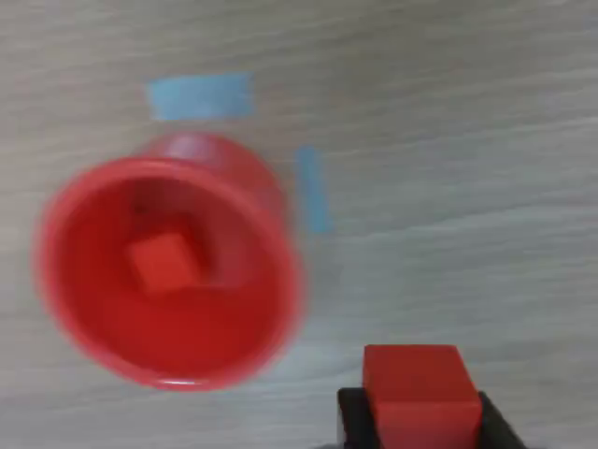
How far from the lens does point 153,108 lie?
0.26 m

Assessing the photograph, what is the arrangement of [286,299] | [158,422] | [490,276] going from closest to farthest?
[286,299], [490,276], [158,422]

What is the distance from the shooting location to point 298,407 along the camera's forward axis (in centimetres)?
32.1

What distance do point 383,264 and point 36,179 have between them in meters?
0.17

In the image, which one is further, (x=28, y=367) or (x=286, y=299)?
(x=28, y=367)

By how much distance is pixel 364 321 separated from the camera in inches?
11.62

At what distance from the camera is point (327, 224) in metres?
0.27

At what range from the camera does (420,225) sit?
0.890 ft

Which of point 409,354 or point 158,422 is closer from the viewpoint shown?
point 409,354

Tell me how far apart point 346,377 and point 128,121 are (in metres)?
0.17

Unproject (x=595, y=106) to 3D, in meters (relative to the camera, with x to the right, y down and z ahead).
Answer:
(0.126, -0.051, 0.245)

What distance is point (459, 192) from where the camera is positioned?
0.865 feet

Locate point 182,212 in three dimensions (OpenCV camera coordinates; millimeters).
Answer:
(-54, -6, 267)

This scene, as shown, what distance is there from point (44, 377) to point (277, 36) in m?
0.23

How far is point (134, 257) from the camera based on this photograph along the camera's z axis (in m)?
0.25

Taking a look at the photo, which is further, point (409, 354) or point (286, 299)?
point (286, 299)

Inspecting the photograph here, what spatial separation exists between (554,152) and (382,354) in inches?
5.82

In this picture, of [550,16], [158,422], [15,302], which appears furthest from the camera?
[158,422]

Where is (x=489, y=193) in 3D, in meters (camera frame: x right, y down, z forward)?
(0.087, -0.015, 0.263)

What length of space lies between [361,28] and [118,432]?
0.850 feet

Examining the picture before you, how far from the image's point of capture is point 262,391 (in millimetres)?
318

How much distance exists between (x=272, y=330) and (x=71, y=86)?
140 millimetres

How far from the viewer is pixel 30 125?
262 millimetres
